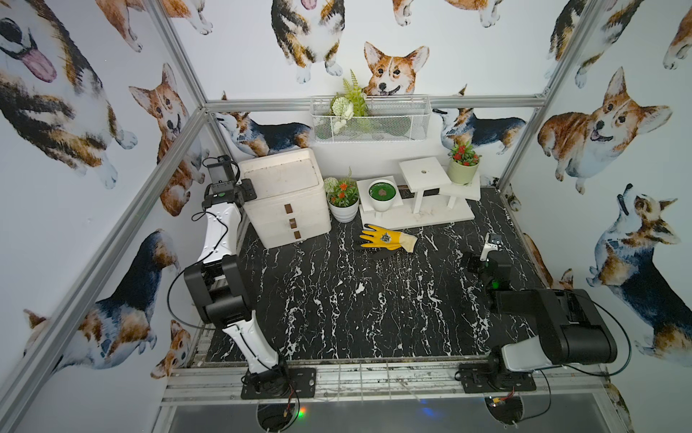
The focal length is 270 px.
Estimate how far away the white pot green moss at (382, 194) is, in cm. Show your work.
Edges: (382, 178), (382, 211)
Actual size ≈ 11.6 cm
Apparent size = 211 − 178 = 33 px
Depth = focal length × actual size / apparent size = 270 × 11.6 / 33 = 94.9 cm
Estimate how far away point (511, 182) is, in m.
1.222
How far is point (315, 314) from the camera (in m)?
0.880
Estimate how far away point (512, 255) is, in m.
1.017
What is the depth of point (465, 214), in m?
1.136
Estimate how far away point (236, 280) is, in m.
0.493
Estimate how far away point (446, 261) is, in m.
1.003
